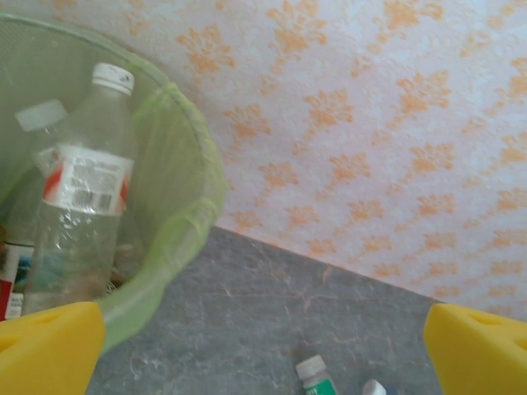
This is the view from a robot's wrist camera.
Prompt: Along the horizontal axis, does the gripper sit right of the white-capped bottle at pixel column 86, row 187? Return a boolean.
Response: true

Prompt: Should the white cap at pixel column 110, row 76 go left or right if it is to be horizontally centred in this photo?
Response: right

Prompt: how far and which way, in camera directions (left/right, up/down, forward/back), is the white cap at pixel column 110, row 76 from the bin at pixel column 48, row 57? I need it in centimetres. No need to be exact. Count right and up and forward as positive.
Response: (6, -2, -1)

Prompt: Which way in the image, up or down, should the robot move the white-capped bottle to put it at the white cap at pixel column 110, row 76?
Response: up

